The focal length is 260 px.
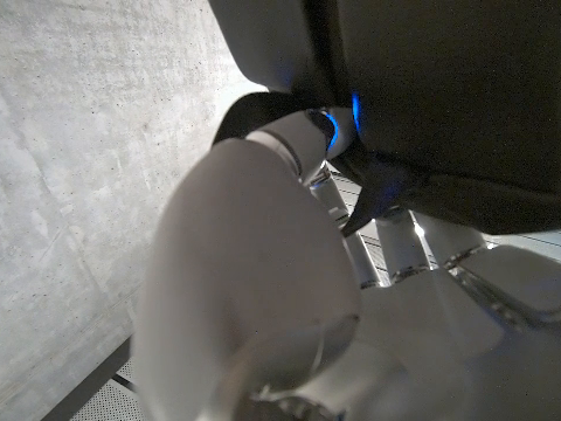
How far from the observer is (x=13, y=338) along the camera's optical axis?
0.828m

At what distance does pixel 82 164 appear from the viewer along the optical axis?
0.887 m

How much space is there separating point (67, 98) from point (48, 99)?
0.140 feet

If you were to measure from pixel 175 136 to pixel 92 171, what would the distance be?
13.16 inches

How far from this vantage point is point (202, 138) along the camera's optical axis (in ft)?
4.213

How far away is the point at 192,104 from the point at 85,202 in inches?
21.23

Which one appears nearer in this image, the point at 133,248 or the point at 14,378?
the point at 14,378

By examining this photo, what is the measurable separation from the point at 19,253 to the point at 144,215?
358mm

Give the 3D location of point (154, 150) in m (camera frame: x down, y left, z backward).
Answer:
(-0.209, 0.472, -1.087)

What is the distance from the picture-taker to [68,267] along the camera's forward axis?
910mm

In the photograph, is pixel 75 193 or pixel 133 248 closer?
pixel 75 193

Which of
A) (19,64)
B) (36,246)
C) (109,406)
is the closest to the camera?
(19,64)

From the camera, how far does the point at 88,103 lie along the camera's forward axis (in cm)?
86.8

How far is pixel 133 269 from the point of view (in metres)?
1.117

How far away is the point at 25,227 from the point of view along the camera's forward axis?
2.626 feet

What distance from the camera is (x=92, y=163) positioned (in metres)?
0.913

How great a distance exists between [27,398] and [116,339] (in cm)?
26.4

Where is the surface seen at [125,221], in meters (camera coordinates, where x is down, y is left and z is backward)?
(0.042, 0.559, -1.043)

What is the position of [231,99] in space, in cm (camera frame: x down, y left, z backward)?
(-51.7, 23.6, -140.4)

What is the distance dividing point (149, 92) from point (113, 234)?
1.581 ft

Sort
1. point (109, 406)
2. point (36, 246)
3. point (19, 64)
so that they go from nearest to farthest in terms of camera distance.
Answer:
point (19, 64)
point (36, 246)
point (109, 406)

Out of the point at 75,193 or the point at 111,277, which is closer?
the point at 75,193

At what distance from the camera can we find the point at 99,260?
0.992 meters
